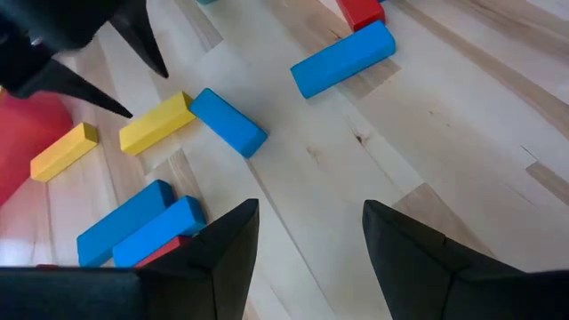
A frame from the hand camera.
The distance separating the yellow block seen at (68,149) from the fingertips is 0.297 meters.
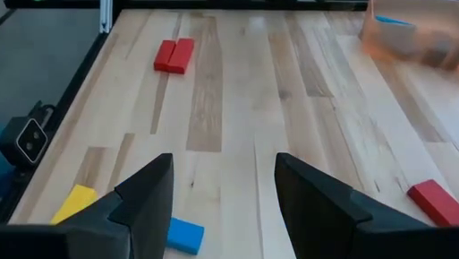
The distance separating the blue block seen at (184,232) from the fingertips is 0.204 meters.
